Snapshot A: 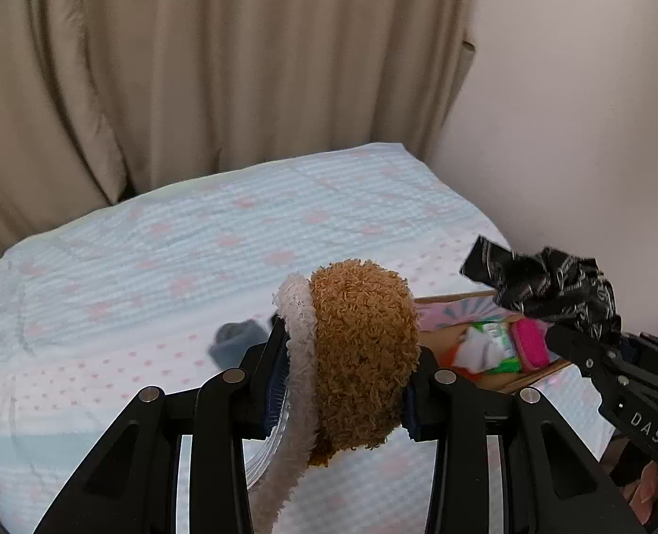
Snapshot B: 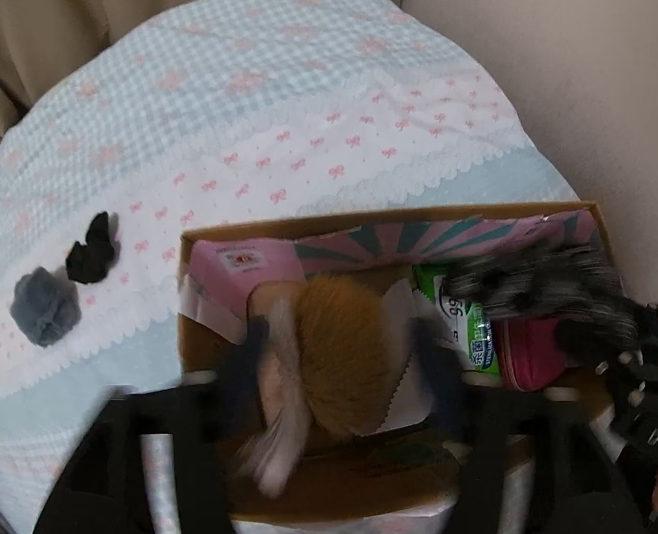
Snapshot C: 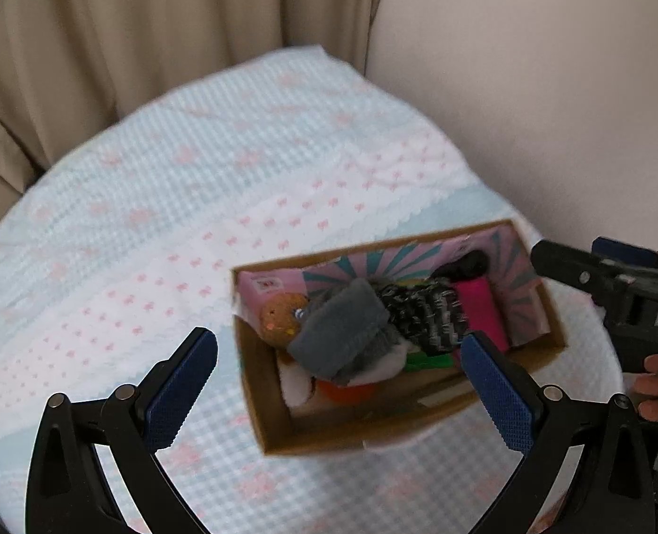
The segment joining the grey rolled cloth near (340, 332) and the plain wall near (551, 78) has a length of 55.1 centimetres.
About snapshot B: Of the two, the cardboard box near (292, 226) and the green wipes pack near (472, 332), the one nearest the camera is the cardboard box.
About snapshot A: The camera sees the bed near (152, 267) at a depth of 53.8 centimetres.
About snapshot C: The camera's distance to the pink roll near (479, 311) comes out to 32.0 centimetres.
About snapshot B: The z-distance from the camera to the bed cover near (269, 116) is 29.7 centimetres.
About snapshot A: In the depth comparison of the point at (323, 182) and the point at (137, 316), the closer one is the point at (137, 316).
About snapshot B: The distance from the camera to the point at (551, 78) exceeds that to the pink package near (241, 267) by 11.4 centimetres.
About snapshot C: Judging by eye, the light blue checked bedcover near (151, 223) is 40.2 centimetres from the camera.
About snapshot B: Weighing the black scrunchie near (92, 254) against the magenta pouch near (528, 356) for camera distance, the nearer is the magenta pouch.
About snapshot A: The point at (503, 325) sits 46.0 centimetres from the camera.
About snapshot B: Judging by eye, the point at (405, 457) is 18.1 centimetres from the camera.
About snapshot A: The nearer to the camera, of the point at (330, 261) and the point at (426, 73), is the point at (330, 261).
